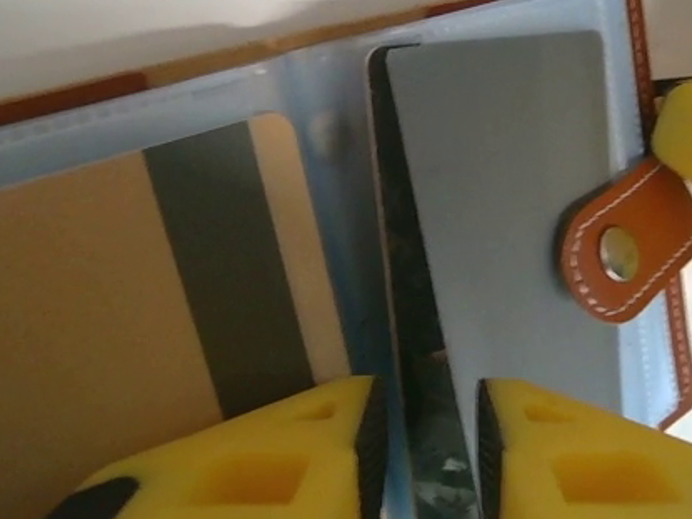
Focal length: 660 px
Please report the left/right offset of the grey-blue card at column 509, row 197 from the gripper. 0.5 in right
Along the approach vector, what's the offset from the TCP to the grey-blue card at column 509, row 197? 1.1 in
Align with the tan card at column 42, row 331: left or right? Left
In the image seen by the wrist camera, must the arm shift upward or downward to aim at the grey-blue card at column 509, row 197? Up
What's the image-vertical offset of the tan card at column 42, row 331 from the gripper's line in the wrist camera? 1.1 in up
